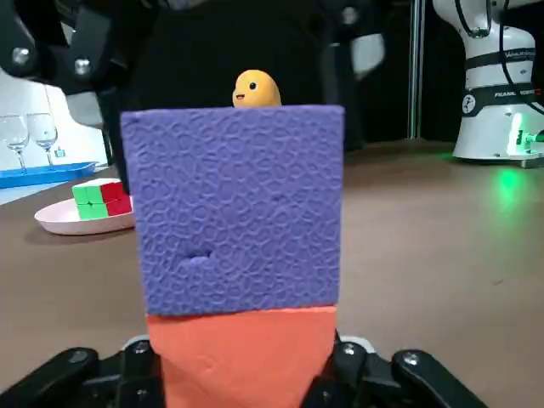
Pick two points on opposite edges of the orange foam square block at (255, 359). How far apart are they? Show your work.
Real span: about 5.1 cm
Opposite edges: (161, 365), (327, 355)
Span in the image = sqrt((327 - 161)^2 + (365 - 355)^2) = 166 px
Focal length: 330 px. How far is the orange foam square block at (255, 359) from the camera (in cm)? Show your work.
Distance from the camera = focal length * real span / span in the image = 330 * 5.1 / 166 = 10.1 cm
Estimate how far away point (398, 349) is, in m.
0.171
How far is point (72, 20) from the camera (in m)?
0.161
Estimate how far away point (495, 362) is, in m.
0.157
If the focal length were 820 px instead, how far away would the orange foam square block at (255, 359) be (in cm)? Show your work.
Distance from the camera = focal length * real span / span in the image = 820 * 5.1 / 166 = 25.2 cm
